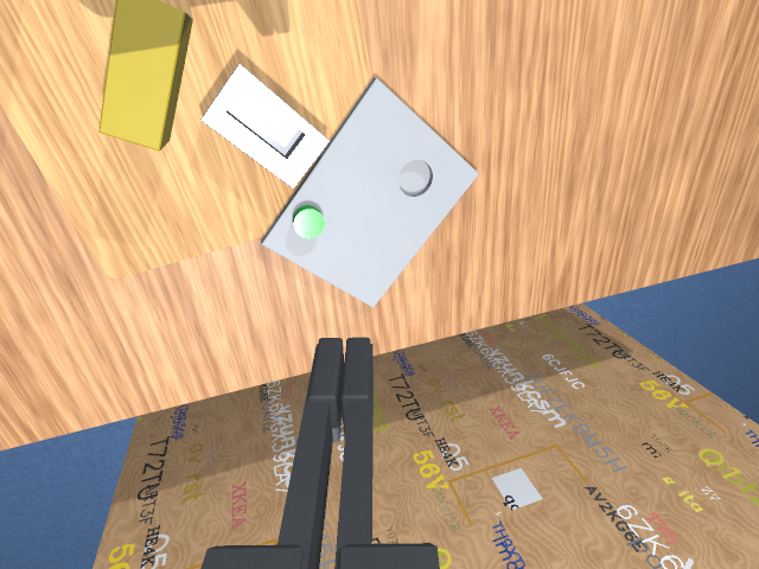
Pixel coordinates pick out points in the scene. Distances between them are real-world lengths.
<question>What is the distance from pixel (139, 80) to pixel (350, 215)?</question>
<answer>around 6 inches</answer>
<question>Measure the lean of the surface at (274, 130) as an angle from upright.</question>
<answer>around 90°</answer>
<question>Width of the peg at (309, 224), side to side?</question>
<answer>around 1 inch</answer>
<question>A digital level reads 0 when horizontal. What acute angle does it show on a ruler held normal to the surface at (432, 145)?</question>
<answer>around 90°</answer>
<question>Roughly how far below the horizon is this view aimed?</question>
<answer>around 58°</answer>
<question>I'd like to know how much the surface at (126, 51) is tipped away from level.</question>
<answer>around 0°</answer>
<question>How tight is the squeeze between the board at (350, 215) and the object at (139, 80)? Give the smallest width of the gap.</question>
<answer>around 3 inches</answer>
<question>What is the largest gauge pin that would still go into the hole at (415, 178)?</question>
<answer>around 1 inch</answer>
